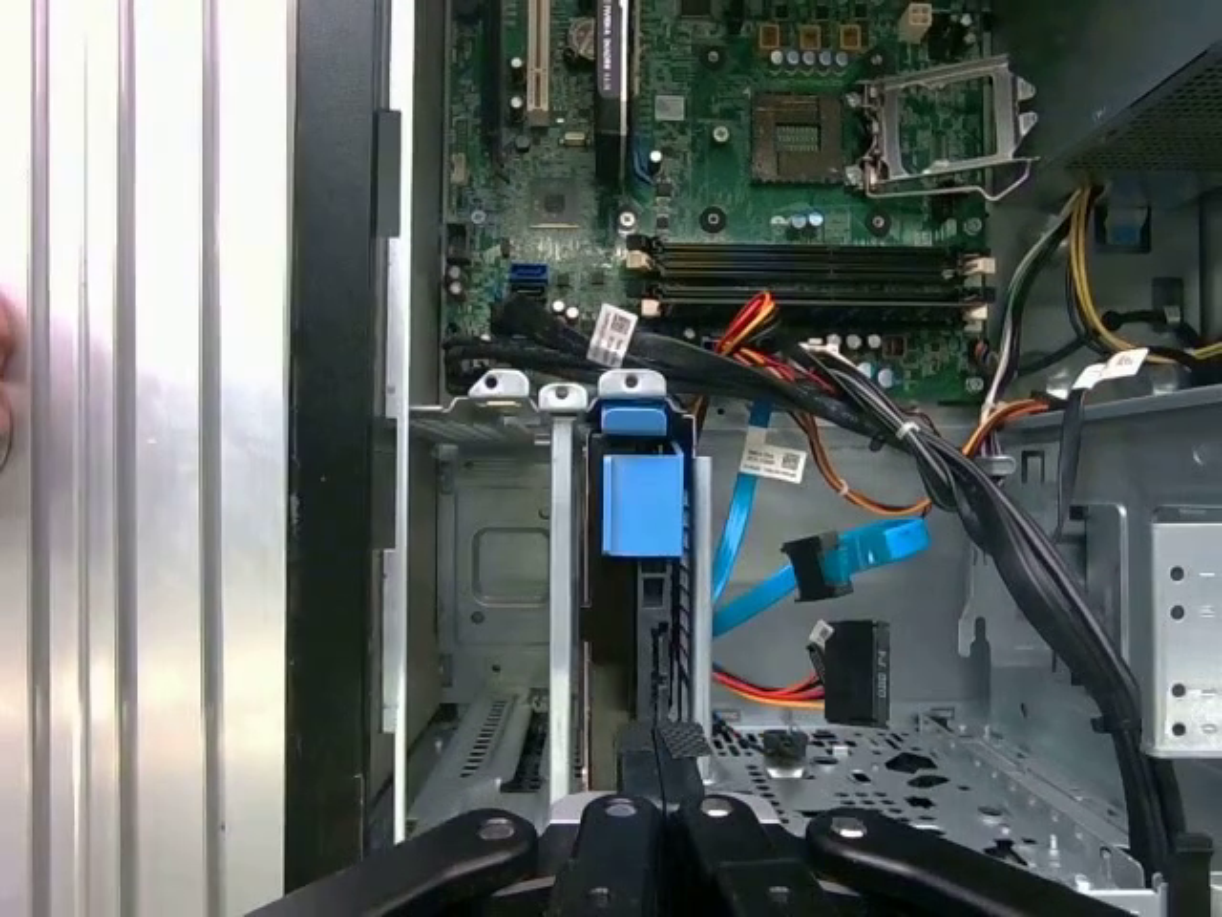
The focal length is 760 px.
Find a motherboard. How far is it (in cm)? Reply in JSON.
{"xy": [659, 157], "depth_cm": 33.1}
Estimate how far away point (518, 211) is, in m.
0.34
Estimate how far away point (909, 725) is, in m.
0.35
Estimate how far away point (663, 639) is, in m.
0.20
